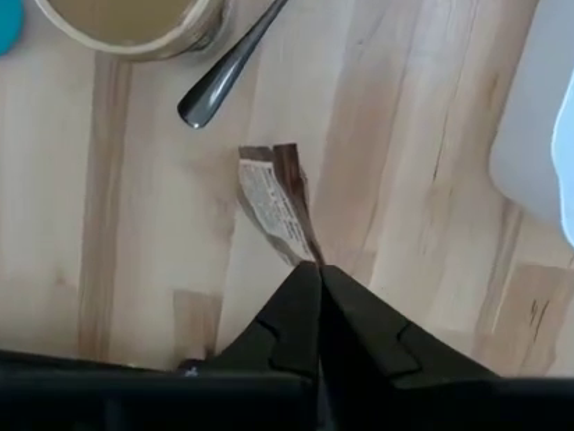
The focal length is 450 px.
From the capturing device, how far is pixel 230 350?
65 millimetres

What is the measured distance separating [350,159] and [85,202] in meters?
0.155

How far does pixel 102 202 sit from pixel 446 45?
212 mm

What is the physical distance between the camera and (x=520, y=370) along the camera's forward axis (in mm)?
307

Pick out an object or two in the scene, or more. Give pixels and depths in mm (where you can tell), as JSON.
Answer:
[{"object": "cup", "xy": [123, 3], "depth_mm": 131}, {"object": "small brown packet", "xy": [277, 211]}]

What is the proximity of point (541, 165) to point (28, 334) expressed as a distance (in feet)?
0.990

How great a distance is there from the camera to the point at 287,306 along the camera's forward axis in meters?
0.080

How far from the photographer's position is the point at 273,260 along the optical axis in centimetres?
27.5

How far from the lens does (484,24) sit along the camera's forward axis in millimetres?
245

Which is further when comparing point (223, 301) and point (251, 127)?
point (223, 301)

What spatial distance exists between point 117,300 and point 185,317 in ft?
0.140

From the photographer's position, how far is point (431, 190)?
269 mm

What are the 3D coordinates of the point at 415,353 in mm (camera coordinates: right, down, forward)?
(18, 19, 64)

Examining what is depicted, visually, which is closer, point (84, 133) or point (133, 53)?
point (133, 53)

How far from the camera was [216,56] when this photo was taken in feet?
0.790

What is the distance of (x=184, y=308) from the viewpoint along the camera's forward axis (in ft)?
0.921

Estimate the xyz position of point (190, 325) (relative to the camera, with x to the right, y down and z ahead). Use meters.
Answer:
(-0.061, 0.069, 0.284)

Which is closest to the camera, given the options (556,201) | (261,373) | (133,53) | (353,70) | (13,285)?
(261,373)
